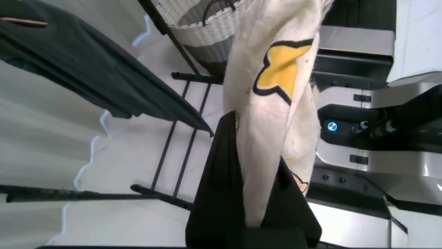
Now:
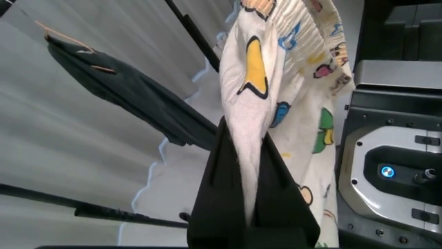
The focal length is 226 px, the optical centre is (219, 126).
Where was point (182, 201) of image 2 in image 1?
[133, 174]
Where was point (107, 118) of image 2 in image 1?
[30, 88]
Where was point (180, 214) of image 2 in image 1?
[132, 186]
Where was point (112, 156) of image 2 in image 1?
[43, 133]
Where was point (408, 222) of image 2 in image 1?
[347, 165]
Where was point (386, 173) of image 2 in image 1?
[331, 127]
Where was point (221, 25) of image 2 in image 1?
out of view
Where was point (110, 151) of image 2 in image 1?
[39, 126]
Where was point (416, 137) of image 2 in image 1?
[354, 95]
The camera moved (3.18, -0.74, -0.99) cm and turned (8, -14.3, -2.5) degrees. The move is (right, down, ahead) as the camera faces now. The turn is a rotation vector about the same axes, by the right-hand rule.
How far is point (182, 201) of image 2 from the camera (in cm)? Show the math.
In image 1: (133, 174)
Lens distortion: small
Without the rotation = (133, 174) rotated by (-8, 14.3, 2.5) degrees = (189, 202)
Parallax in x = 189 - 182 = 7 px, too small to triangulate
Estimated depth ≈ 135.5 cm
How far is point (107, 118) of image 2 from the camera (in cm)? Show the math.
In image 1: (30, 88)
Lens distortion: small
Without the rotation = (30, 88) rotated by (-8, 14.3, 2.5) degrees = (113, 117)
Parallax in x = 113 - 107 = 6 px, too small to triangulate
Estimated depth ≈ 125.4 cm
